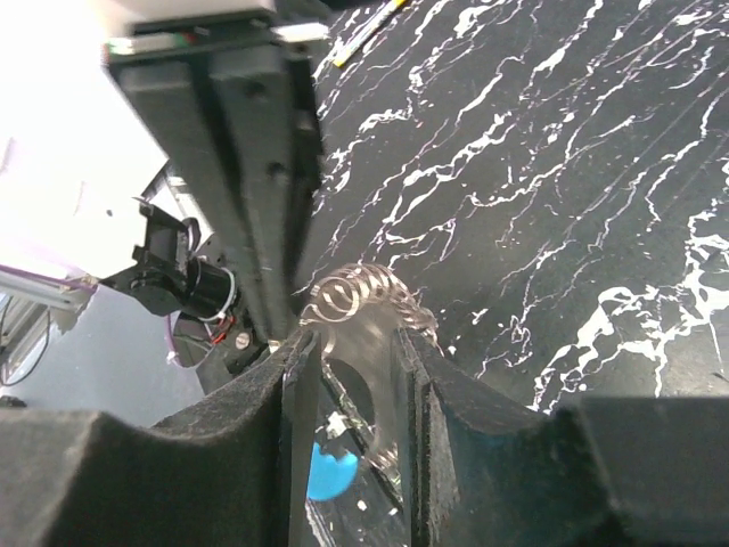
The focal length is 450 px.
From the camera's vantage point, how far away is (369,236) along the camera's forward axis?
44.7cm

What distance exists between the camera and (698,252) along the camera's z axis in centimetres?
29.1

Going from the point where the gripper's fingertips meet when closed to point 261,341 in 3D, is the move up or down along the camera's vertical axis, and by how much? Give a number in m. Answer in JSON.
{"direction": "down", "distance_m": 0.050}

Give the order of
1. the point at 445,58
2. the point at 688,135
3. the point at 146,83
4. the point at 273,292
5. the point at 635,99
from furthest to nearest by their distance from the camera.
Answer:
the point at 445,58 > the point at 635,99 > the point at 688,135 > the point at 273,292 > the point at 146,83

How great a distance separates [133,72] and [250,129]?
0.133ft

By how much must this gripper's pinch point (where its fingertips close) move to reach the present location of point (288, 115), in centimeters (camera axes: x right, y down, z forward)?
(-1.9, -7.5, 1.2)

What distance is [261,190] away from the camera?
17.9 centimetres

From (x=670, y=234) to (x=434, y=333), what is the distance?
0.599ft

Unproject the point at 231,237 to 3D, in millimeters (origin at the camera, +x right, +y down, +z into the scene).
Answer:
(-56, -17, 187)

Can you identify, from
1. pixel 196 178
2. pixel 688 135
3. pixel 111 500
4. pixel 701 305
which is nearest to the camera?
pixel 111 500

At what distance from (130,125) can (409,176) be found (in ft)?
1.520

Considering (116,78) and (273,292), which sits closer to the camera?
(116,78)

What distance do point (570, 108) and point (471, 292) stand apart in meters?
0.178

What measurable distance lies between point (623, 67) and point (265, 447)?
419 mm

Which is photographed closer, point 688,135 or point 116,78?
point 116,78

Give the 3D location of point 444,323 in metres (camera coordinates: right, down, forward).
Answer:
(0.066, 0.037, 0.371)

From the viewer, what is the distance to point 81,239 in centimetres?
35.8

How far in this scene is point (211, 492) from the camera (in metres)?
0.055

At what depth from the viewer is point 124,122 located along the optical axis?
25.68 inches

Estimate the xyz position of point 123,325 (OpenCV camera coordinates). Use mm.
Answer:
(-347, 68, 639)

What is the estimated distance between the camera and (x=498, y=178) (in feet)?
1.283

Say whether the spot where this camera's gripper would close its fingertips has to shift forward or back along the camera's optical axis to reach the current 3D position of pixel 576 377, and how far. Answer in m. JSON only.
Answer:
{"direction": "forward", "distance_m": 0.155}

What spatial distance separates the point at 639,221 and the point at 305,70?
260mm

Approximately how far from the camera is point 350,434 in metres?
0.385

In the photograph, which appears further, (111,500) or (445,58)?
(445,58)

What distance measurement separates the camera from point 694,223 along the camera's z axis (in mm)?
298

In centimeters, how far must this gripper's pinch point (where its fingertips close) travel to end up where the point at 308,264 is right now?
33.6
